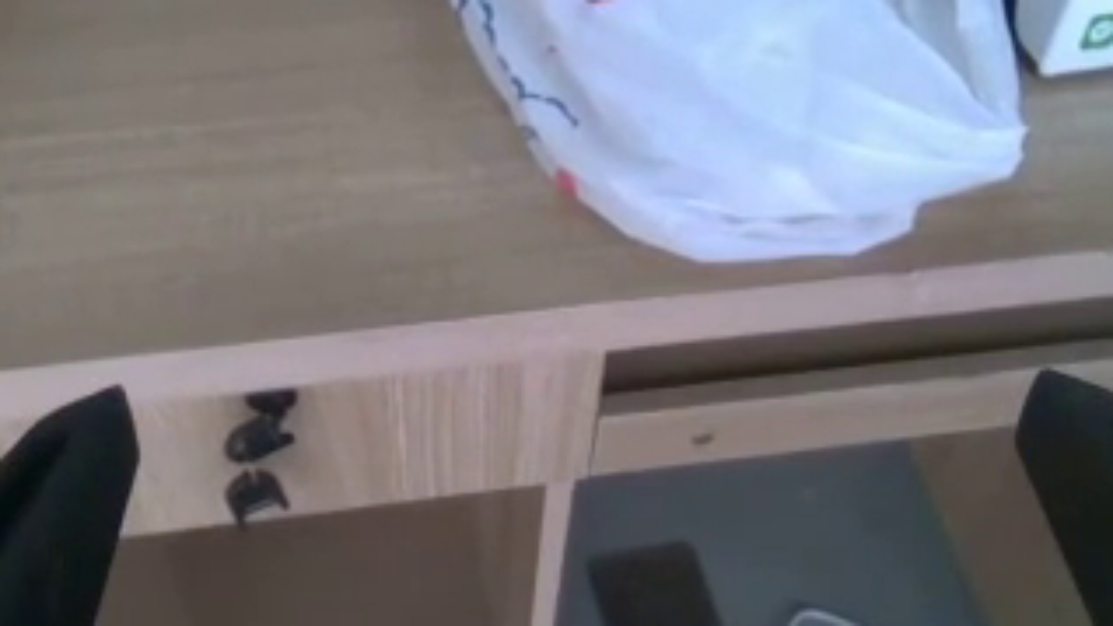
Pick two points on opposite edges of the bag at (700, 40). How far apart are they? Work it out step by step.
Actual span ≈ 23.6 cm
Opposite edges: (470, 40), (1009, 40)
Span in the image = 1009 - 470 = 539 px
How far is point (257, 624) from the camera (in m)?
0.990
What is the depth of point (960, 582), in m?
1.168
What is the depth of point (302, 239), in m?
0.469
